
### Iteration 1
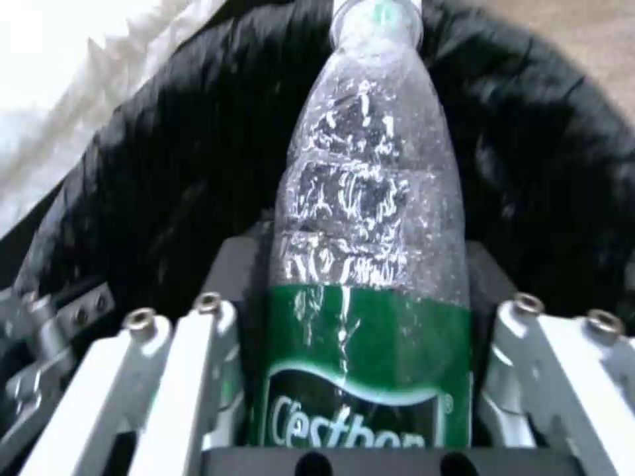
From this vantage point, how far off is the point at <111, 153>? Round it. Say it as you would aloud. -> Sixteen centimetres
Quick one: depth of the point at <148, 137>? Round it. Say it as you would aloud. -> Sixteen centimetres
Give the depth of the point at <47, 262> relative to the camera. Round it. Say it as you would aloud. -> Fourteen centimetres
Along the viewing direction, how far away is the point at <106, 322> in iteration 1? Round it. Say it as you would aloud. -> Fifteen centimetres

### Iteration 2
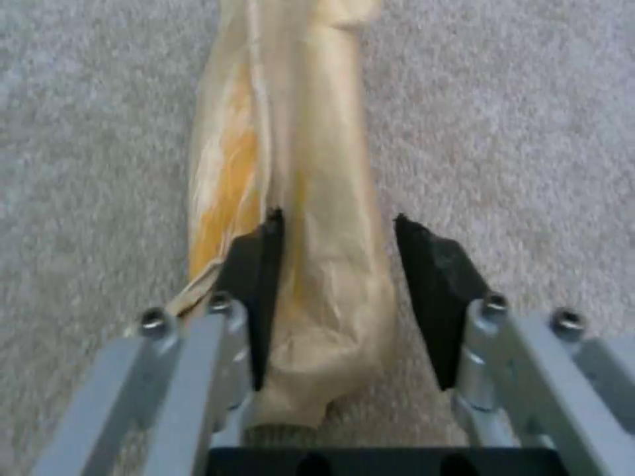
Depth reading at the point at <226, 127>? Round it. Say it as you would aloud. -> Fourteen centimetres
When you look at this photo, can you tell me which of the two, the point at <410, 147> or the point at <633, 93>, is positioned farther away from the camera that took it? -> The point at <633, 93>
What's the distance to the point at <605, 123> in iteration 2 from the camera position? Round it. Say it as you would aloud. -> Twenty-one centimetres
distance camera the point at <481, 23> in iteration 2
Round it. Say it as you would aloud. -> Twenty-two centimetres
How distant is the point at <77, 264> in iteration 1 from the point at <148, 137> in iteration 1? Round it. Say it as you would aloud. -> Six centimetres
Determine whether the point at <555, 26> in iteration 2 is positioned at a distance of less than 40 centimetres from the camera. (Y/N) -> Y
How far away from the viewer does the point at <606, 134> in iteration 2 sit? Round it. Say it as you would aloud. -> Twenty centimetres
